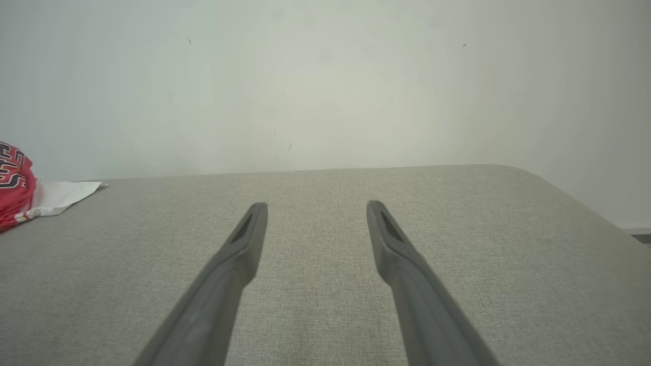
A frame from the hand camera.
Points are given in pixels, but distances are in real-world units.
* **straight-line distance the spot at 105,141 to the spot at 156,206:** 471 mm
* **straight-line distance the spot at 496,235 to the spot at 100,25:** 855 mm
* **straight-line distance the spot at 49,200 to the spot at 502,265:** 676 mm
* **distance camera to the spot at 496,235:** 274 mm
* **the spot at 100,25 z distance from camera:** 519 mm
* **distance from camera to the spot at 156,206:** 371 mm
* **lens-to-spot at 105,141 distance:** 648 mm
